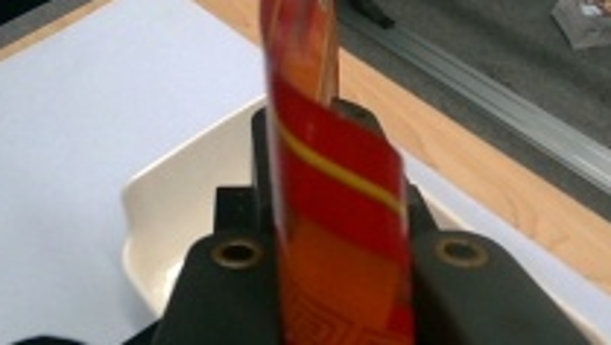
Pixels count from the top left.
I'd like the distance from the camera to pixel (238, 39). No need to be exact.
0.56m

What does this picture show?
A black gripper holds a shiny red and orange packet above a cream-coloured tray on a white surface.

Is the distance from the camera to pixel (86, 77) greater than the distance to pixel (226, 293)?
yep

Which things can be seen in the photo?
A black gripper, a red and orange packet, a cream tray, a white surface with wooden edging, a metal rail and a dark grey floor are in view.

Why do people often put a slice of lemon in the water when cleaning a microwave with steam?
The lemon helps loosen grease and leaves a fresh smell.

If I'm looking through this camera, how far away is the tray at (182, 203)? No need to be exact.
0.38m

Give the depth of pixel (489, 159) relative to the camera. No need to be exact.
0.48m

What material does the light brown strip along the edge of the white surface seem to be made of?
Wood

